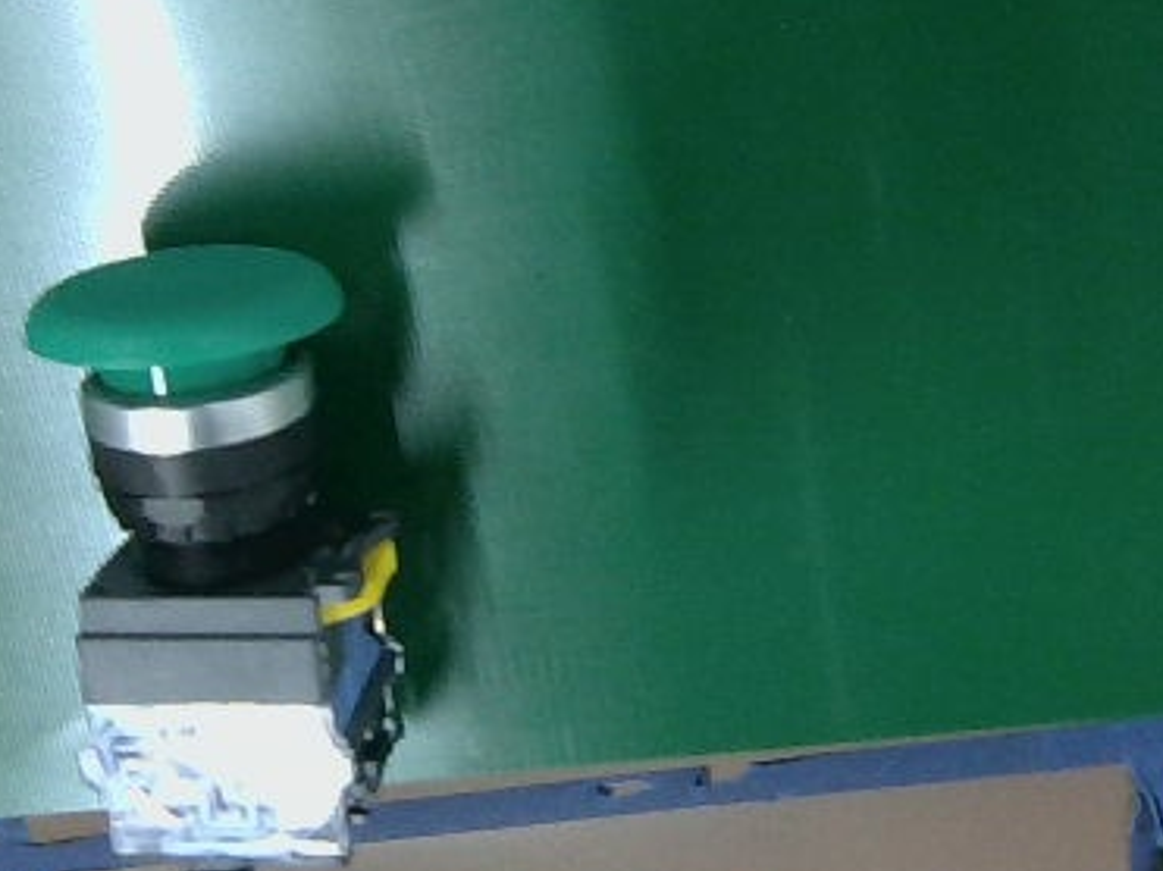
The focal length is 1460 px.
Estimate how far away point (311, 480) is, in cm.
18.6
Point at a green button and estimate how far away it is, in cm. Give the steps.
Location: (186, 321)
Opposite edges: (26, 336), (338, 308)
Size in the image = sqrt((338 - 26)^2 + (336 - 308)^2) = 313 px
True size ≈ 3.7 cm
Distance from the camera = focal length * true size / size in the image = 1460 * 3.7 / 313 = 17.3 cm
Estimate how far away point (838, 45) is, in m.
0.179
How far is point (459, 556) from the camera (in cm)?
20.8
